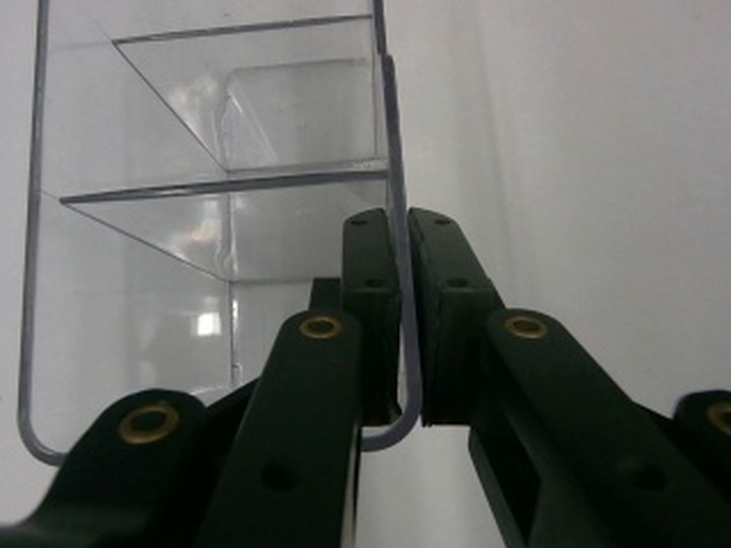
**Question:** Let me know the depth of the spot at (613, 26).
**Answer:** Roughly 18.8 cm.

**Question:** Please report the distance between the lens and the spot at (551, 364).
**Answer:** Roughly 6.9 cm.

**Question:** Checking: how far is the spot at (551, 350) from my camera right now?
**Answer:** Roughly 7.2 cm.

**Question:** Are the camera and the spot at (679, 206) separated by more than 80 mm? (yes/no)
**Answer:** Yes.

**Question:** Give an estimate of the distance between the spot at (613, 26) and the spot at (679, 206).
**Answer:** Roughly 7.3 cm.

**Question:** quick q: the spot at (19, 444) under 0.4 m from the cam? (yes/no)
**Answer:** Yes.

